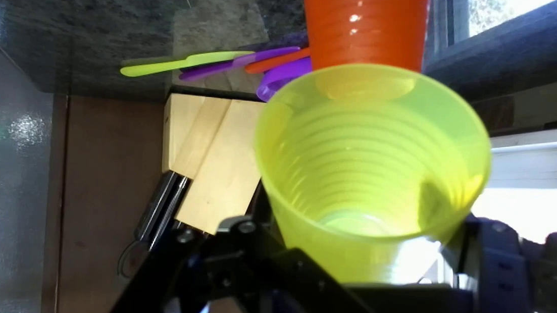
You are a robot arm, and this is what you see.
> Report the depth value at the knife block at (224, 153). Answer in inches.
The knife block at (224, 153) sits about 22.0 in away.
> Report the depth value at the point at (64, 88). Answer in inches.
The point at (64, 88) sits about 22.0 in away.
> Report the depth value at the cup at (360, 178). Answer in inches.
The cup at (360, 178) sits about 7.7 in away.
> Report the depth value at the point at (32, 153). Answer in inches.
The point at (32, 153) sits about 23.4 in away.
> Report the depth value at the point at (372, 303). Answer in inches.
The point at (372, 303) sits about 3.5 in away.
> Report the depth value at the point at (352, 41). Answer in inches.
The point at (352, 41) sits about 7.4 in away.
> Which is closer: the point at (304, 115), the point at (63, 210)?
The point at (304, 115) is closer.
